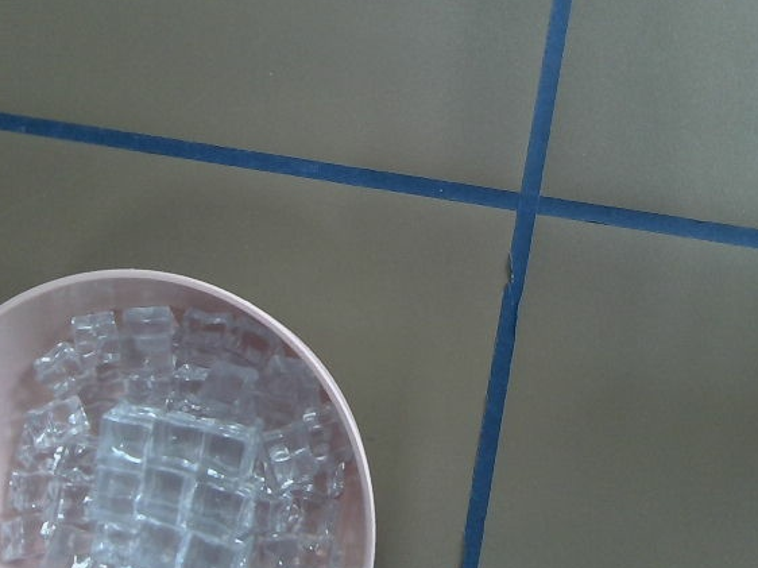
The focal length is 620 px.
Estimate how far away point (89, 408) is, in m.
0.298
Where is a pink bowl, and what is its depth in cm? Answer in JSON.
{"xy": [33, 321], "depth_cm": 27.2}
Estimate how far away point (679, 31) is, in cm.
33.6
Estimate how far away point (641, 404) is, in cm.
33.0
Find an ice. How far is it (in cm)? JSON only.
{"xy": [20, 534], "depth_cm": 29.5}
